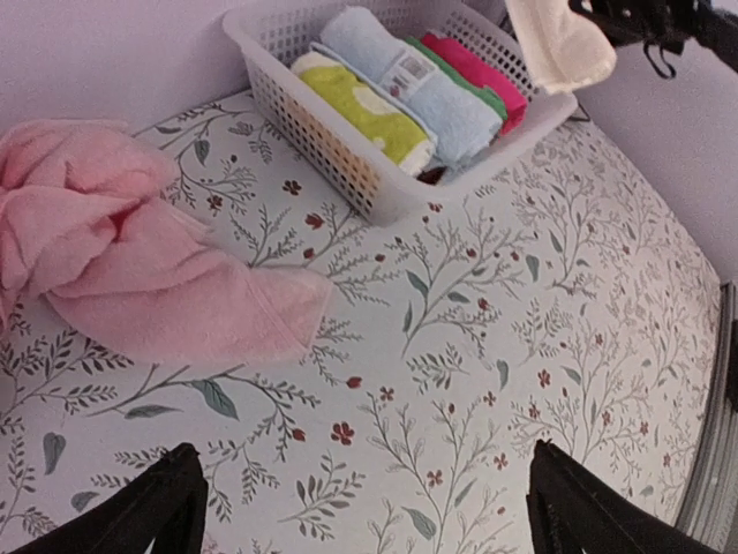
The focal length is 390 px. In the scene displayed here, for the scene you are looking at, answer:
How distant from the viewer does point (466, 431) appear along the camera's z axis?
0.290m

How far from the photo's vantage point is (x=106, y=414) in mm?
215

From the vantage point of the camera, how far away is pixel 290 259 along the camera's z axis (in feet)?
1.026

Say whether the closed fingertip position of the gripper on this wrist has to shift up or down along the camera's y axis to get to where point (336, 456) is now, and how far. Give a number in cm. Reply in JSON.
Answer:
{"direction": "down", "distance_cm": 7.7}

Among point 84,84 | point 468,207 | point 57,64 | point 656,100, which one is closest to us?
point 57,64

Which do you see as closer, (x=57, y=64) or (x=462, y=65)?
(x=57, y=64)

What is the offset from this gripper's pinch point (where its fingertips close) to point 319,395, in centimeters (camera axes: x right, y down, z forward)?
(-3.3, 3.7, 17.7)

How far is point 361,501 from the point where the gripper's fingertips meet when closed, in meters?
0.184

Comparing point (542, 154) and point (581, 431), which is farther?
point (542, 154)

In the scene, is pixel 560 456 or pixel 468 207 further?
pixel 468 207

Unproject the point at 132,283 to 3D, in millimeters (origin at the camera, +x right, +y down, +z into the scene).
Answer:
(-153, 8, 227)

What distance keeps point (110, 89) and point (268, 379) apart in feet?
0.891

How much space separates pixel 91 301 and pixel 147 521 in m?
0.207

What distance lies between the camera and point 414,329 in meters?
0.317

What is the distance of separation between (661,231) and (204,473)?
2.369 feet

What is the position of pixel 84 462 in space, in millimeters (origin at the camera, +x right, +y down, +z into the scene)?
(-188, 127, 195)

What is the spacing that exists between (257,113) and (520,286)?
32.2 cm

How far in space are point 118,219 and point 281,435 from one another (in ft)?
0.614

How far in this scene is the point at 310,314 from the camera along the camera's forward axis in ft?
0.960

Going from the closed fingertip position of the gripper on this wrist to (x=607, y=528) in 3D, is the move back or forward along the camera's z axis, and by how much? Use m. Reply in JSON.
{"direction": "back", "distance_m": 0.040}

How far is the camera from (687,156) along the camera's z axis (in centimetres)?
55.4

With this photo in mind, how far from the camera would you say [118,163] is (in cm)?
24.1

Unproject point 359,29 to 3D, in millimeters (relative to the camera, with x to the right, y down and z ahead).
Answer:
(-6, -209, 297)

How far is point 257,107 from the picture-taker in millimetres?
379

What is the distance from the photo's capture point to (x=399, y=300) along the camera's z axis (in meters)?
0.326

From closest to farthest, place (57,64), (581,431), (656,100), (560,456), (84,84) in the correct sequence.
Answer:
(560,456) < (57,64) < (84,84) < (581,431) < (656,100)

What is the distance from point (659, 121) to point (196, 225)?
2.567ft
